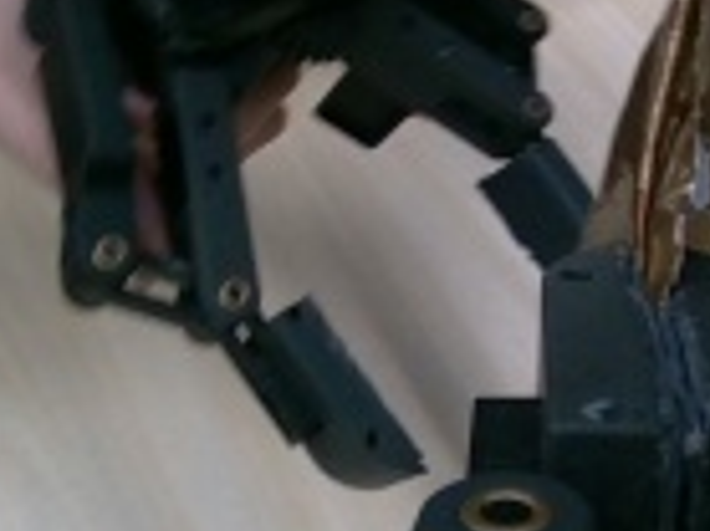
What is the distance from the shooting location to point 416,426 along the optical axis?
320 millimetres

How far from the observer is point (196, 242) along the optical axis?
21.1 centimetres

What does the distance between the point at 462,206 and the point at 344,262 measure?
4.2 cm

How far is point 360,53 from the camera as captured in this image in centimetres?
23.9

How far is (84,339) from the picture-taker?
1.165ft

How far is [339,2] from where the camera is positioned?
234 millimetres

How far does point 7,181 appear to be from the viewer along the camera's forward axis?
396 millimetres

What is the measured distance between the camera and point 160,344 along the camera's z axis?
1.147 feet

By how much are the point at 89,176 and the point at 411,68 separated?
0.233 feet

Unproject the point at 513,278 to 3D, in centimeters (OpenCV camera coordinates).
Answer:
(5.0, 0.4, 34.2)

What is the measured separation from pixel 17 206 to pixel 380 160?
0.398 feet

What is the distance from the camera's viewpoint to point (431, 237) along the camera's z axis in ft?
1.168

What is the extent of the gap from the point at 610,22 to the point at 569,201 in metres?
0.175

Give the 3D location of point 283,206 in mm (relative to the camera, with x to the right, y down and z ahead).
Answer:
(-22, -19, 372)

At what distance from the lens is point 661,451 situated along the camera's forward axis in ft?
0.243

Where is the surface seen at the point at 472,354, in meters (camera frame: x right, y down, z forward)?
(0.036, 0.027, 0.329)

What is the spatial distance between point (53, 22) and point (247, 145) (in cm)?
5.3

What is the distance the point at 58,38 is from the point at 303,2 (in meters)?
0.047
